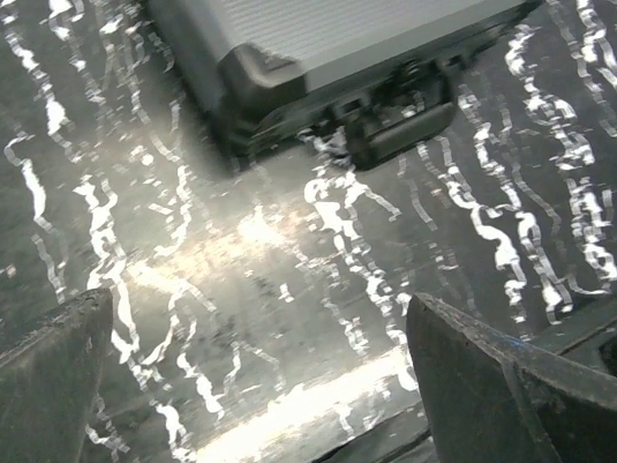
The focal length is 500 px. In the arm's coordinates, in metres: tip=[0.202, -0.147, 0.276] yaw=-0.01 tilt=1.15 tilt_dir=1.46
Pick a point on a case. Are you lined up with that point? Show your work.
Case: pixel (303, 38)
Where the gripper would land if it went straight down: (186, 348)
Offset right in the image ≈ 0.069 m
Offset up in the image ≈ 0.221 m
Image right, in the arm's axes = (cos(yaw), sin(yaw)) = (cos(-0.01), sin(-0.01)) = (1.000, -0.010)
Image up, in the arm's axes = (-sin(yaw), cos(yaw)) = (0.010, 1.000)
Move = offset right * image right + offset up * image up = 0.069 * (1.000, -0.010) + 0.221 * (0.010, 1.000) = (0.071, 0.220) m
Target = tip + move = (0.202, -0.147) + (0.071, 0.220) = (0.273, 0.073) m
Distance to move = sqrt(0.071^2 + 0.220^2) = 0.231 m
Lined up (within 0.02 m)? 0.231 >= 0.02, so no
